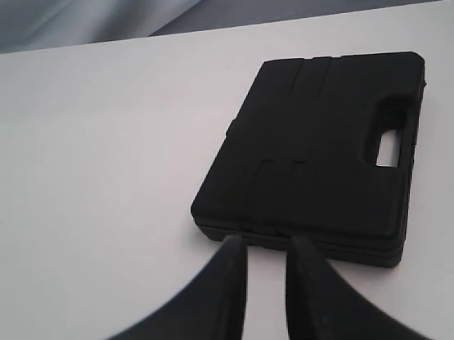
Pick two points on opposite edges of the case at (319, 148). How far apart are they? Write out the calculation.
True size ≈ 21.6 cm
Endpoints: (226, 137), (413, 161)
Size in pixels = √((413 − 226)² + (161 − 137)²) = 189 px
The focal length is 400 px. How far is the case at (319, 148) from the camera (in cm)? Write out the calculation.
Distance from the camera = focal length × true size / size in pixels = 400 × 21.6 / 189 = 45.7 cm
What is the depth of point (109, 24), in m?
1.145
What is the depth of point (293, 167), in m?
0.430
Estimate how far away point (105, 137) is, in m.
0.658
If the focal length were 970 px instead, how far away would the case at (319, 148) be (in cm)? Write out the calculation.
Distance from the camera = focal length × true size / size in pixels = 970 × 21.6 / 189 = 110.9 cm
